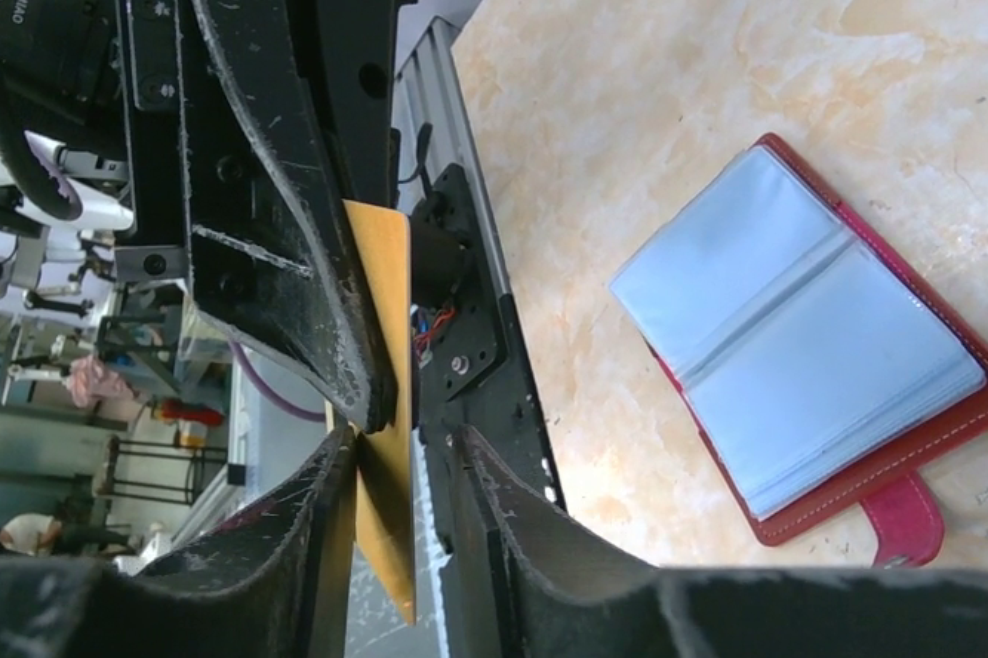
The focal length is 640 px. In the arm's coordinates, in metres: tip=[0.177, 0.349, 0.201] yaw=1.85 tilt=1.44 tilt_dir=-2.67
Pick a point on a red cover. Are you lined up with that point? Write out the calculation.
Red cover: pixel (987, 409)
Going straight down, the gripper lands at: (812, 526)
Gap right in the image ≈ 0.066 m
Gap up in the image ≈ 0.025 m
Image right, in the arm's axes = (cos(yaw), sin(yaw)) = (cos(1.85), sin(1.85)) = (-0.276, 0.961)
Image up, in the arm's axes = (-sin(yaw), cos(yaw)) = (-0.961, -0.276)
Move = gap right × image right + gap up × image up = 0.066 × (-0.276, 0.961) + 0.025 × (-0.961, -0.276) = (-0.042, 0.057) m
New position = tip + move = (0.177, 0.349) + (-0.042, 0.057) = (0.135, 0.406) m
Distance to move = √((-0.042)² + 0.057²) = 0.071 m
Lined up (within 0.02 m)? 0.071 ≥ 0.02, so no
